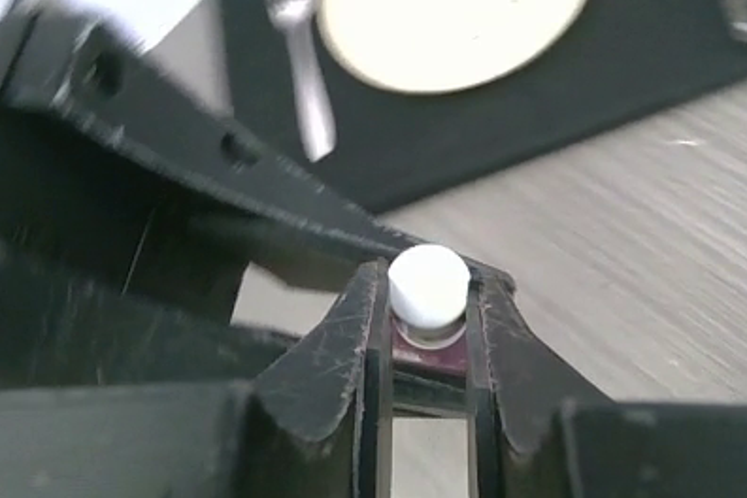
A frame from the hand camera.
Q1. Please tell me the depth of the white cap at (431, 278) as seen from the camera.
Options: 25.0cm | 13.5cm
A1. 13.5cm

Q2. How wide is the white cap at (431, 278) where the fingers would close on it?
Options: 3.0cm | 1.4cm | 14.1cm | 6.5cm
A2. 1.4cm

